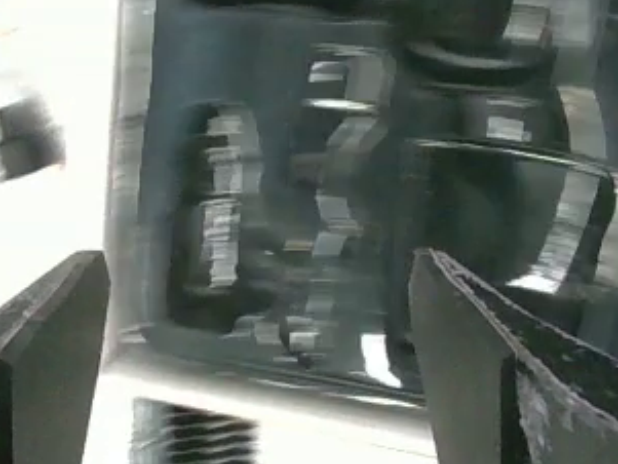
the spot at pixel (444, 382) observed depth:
12.9 cm.
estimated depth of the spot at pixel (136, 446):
29.1 cm.
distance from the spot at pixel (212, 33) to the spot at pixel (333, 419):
10.6 cm.
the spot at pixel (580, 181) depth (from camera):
19.4 cm.
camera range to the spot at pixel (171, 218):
20.9 cm.
